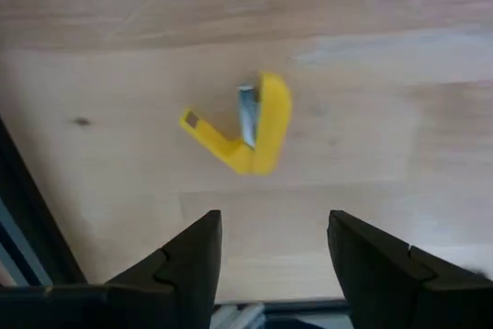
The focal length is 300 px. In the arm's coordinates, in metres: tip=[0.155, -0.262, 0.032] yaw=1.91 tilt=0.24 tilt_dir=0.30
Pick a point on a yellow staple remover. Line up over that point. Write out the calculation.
Yellow staple remover: pixel (245, 125)
Going straight down, the gripper lands at: (267, 166)
Offset right in the image ~ -0.010 m
Offset up in the image ~ 0.024 m
Image right, in the arm's axes = (cos(yaw), sin(yaw)) = (cos(1.91), sin(1.91)) = (-0.333, 0.943)
Image up, in the arm's axes = (-sin(yaw), cos(yaw)) = (-0.943, -0.333)
Move = offset right * image right + offset up * image up = -0.010 * (-0.333, 0.943) + 0.024 * (-0.943, -0.333) = (-0.019, -0.017) m
Target = tip + move = (0.155, -0.262) + (-0.019, -0.017) = (0.136, -0.279) m
Length of the move = sqrt((-0.019)**2 + (-0.017)**2) = 0.025 m
Lined up before moving (within 0.02 m)? 0.025 >= 0.02, so no
